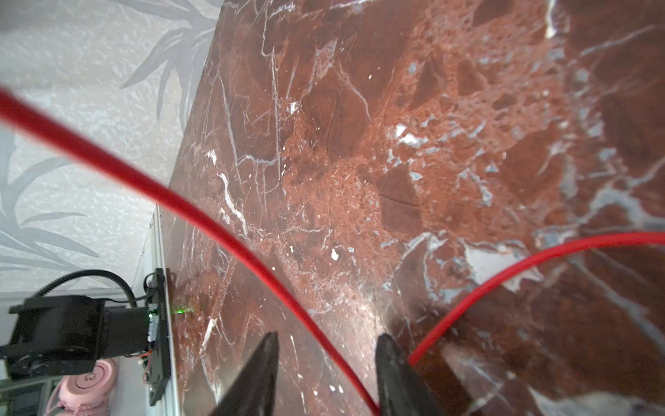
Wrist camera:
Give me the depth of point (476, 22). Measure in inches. Somewhere near 4.0 inches.
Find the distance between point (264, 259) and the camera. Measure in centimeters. Depth: 19.3 centimeters.
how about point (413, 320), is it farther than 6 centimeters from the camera yes
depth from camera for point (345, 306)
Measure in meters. Looks like 0.127 meters.
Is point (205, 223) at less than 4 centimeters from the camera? no
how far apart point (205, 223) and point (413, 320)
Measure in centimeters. ~9.1 centimeters
